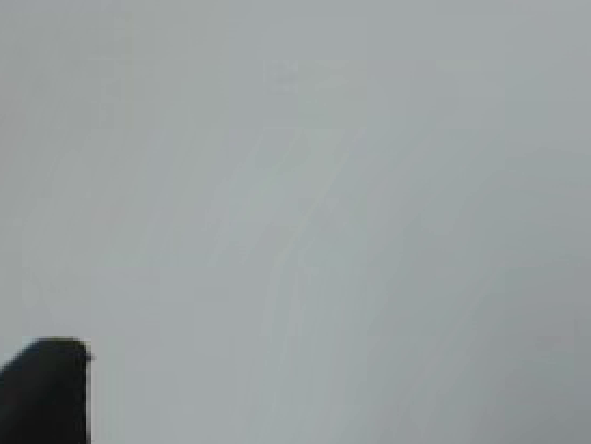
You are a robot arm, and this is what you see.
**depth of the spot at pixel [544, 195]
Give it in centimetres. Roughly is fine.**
about 47 centimetres

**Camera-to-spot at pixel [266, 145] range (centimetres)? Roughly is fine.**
about 49 centimetres

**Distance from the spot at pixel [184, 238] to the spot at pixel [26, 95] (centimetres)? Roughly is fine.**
about 12 centimetres

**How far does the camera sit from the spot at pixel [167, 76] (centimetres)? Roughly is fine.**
about 52 centimetres

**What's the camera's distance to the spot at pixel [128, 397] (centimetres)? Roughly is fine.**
about 43 centimetres

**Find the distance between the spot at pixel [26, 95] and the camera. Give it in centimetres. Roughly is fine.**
about 52 centimetres

